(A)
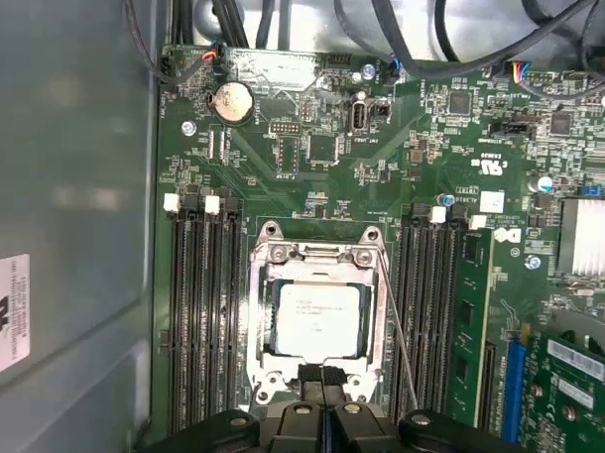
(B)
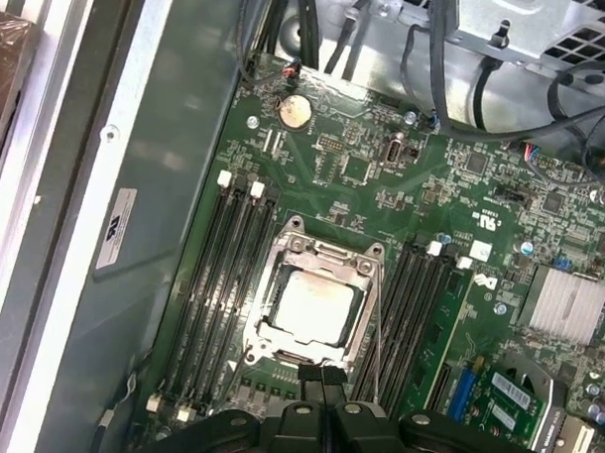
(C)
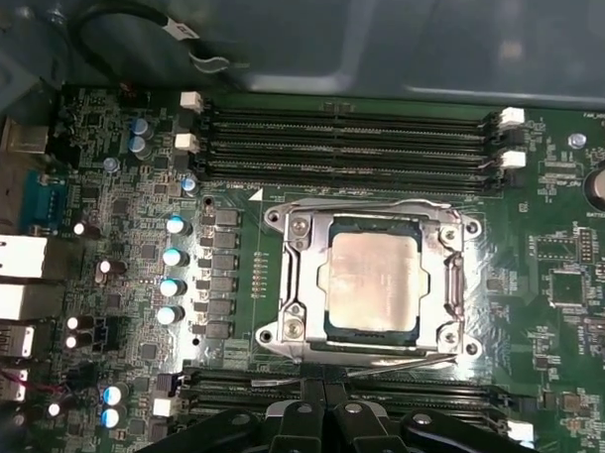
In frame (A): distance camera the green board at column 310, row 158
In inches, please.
8.5 inches, roughly.

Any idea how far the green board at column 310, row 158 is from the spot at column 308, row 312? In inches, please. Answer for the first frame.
Somewhere around 3.3 inches.

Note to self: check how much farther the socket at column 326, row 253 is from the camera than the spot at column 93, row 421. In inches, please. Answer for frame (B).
Looks like 2.2 inches.

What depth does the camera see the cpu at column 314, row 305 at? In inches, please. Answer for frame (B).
I'd say 10.0 inches.

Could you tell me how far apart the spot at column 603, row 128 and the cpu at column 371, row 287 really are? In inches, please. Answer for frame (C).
Straight line: 5.7 inches.

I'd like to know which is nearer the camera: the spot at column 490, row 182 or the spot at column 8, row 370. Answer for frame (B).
The spot at column 8, row 370, I think.

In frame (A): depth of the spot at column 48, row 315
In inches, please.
Roughly 4.9 inches.

